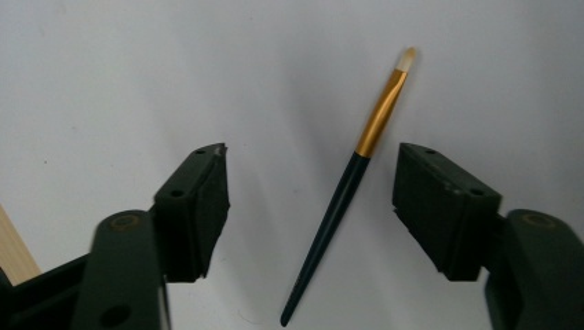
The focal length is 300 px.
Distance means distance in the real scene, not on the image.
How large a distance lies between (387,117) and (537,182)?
6.0cm

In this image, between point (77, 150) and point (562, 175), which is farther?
point (77, 150)

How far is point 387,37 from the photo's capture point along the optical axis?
4.37 inches

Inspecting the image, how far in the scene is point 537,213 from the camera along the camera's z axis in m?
0.071

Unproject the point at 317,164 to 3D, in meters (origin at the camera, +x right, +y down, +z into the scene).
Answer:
(0.011, 0.000, 0.134)

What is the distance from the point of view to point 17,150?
0.191 metres

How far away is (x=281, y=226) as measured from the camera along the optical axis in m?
0.150

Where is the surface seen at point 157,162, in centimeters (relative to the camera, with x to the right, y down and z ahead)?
(-7.2, -0.1, 16.1)

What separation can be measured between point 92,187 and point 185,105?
0.295 ft

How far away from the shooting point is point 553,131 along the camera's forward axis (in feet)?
0.343

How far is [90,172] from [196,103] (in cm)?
9.0

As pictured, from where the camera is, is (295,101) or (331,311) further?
(331,311)

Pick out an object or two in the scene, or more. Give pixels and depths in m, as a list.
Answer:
- thin paintbrush (345,191): 0.131 m

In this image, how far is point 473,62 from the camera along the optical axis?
0.345 feet

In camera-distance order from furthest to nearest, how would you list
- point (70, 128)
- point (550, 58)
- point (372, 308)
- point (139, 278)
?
1. point (70, 128)
2. point (372, 308)
3. point (550, 58)
4. point (139, 278)

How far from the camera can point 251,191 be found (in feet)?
0.488

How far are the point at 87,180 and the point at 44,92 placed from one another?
2.16 inches

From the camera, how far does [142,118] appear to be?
6.10 inches
